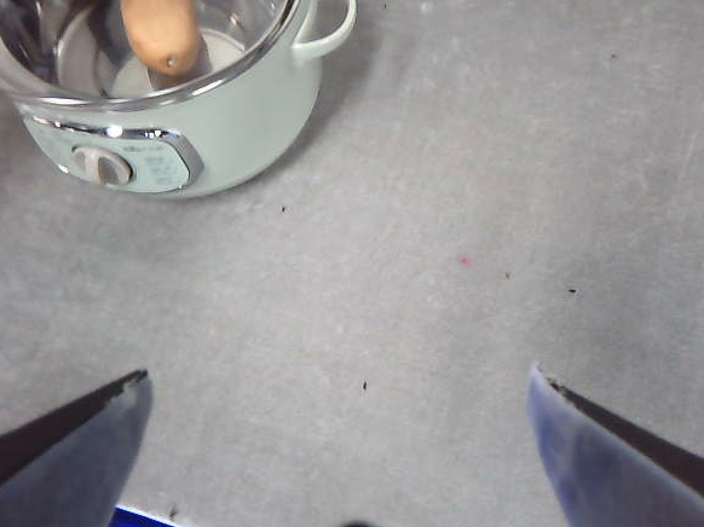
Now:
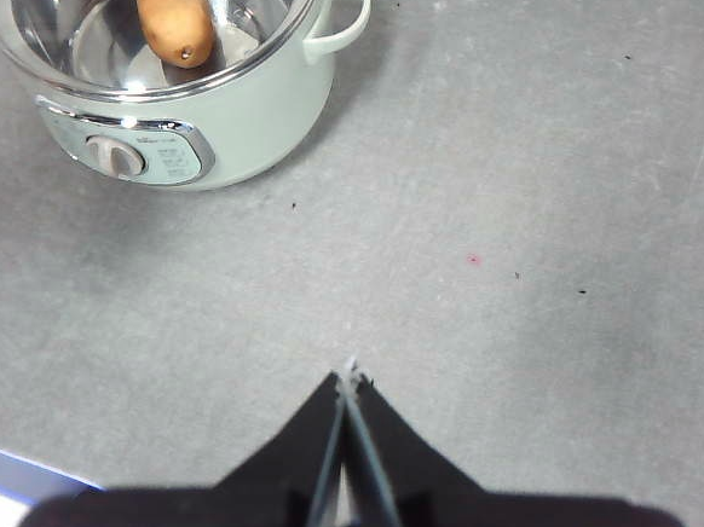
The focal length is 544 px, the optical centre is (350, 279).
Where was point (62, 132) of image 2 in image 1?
[48, 142]
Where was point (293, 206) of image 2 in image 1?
[283, 210]
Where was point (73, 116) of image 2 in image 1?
[58, 126]
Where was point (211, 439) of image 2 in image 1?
[204, 446]
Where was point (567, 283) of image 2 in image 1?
[557, 282]
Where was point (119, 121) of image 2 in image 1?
[105, 130]
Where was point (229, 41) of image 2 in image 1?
[215, 48]
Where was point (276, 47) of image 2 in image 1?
[263, 52]
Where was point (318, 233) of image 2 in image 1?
[308, 237]
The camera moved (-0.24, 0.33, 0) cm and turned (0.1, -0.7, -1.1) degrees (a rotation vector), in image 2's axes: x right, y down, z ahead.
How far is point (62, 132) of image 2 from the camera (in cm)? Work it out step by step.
In image 1: (48, 142)
Lens distortion: small
With the camera's turn undone = (48, 142) rotated by (-0.1, 0.7, 1.1) degrees = (59, 138)
Parallax in y = 138 - 132 = 6 px, too small to triangulate
Depth by eye: about 38.3 cm
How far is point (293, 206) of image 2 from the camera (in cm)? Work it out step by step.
In image 1: (283, 210)
Lens distortion: small
With the camera's turn undone = (283, 210) rotated by (-0.1, 0.7, 1.1) degrees = (291, 210)
Parallax in y = 210 - 206 = 4 px, too small to triangulate
Depth by eye: about 47.4 cm
